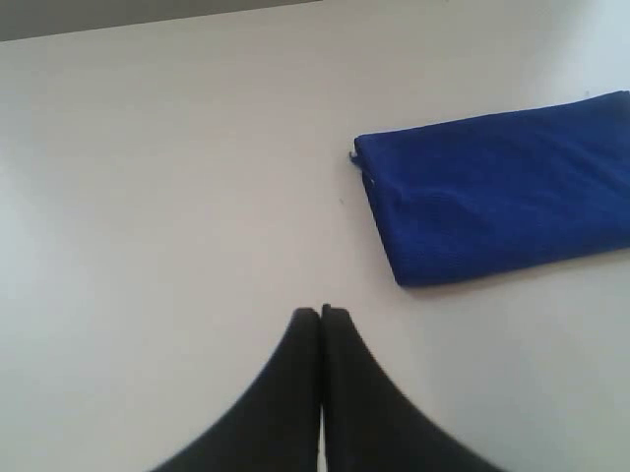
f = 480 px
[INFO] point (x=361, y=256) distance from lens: 427 millimetres
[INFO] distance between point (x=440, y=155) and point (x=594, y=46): 302 millimetres
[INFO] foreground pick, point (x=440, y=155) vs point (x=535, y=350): point (x=535, y=350)
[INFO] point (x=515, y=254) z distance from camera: 410 millimetres
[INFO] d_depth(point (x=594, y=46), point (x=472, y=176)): 149 millimetres
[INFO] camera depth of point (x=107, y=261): 421 millimetres
